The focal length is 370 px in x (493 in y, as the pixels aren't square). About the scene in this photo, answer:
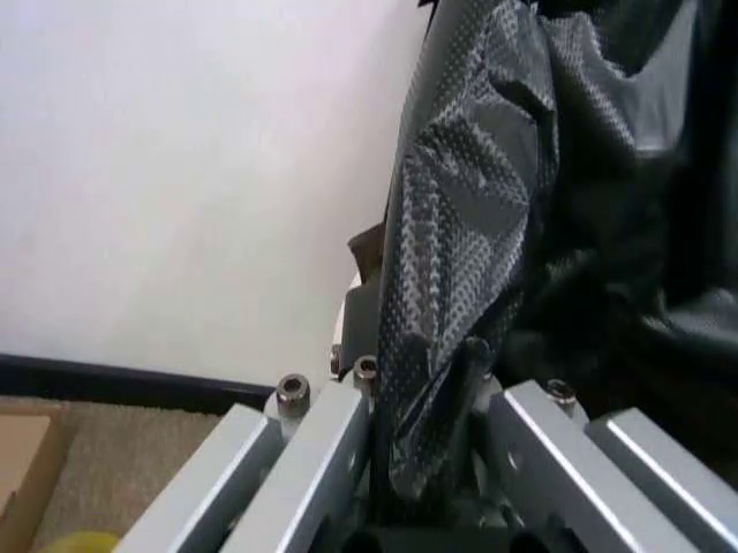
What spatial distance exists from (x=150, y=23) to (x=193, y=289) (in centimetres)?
21.1

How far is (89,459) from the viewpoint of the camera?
0.443 meters

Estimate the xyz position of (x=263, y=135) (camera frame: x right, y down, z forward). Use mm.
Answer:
(-101, -105, 364)

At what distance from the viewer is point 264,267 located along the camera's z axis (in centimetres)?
43.2

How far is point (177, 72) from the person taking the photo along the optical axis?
13.04 inches

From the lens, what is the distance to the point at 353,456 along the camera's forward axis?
0.272 feet

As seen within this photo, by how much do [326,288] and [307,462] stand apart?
38.5 cm

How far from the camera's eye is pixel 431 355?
0.083m

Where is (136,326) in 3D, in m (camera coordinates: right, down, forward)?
(-0.279, 0.044, 0.450)

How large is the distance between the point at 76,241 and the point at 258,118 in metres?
0.226

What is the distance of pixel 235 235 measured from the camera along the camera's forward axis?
1.344 ft

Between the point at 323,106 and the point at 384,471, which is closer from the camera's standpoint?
the point at 384,471

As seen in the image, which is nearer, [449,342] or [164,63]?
[449,342]

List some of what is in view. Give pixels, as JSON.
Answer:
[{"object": "garbage bag", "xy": [484, 219]}]

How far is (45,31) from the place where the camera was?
308mm

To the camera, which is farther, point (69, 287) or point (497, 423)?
point (69, 287)

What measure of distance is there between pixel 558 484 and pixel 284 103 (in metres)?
0.343

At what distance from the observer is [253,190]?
1.273ft
